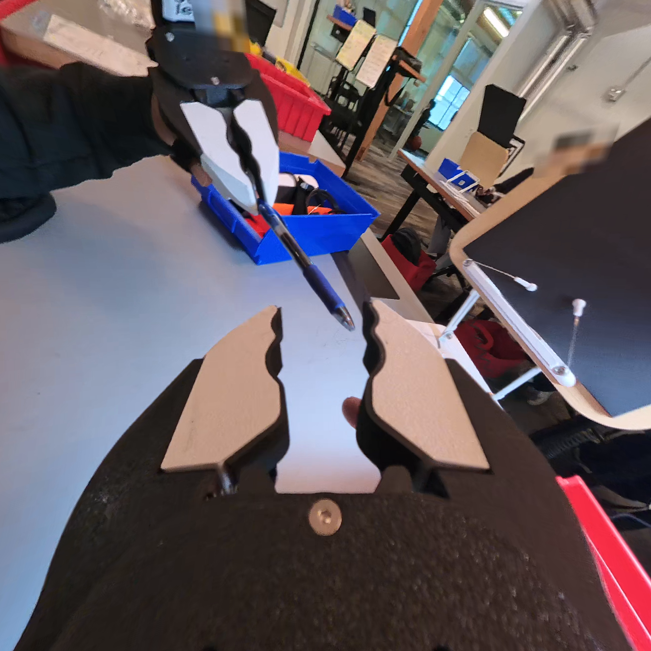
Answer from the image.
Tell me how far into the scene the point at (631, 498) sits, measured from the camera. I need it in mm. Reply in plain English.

Measured from the camera, the point at (631, 498) is 1428 millimeters away.

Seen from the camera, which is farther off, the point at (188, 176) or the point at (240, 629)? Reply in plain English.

Between the point at (240, 629) and the point at (188, 176), the one that lies farther from the camera is the point at (188, 176).

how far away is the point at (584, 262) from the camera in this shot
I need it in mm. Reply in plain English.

Seen from the camera, the point at (584, 262) lies at a depth of 340 millimeters.

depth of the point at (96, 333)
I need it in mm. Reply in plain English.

The point at (96, 333) sits 274 millimeters from the camera.

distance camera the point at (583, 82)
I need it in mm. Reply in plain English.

The camera depth at the point at (583, 82) is 3527 millimeters.

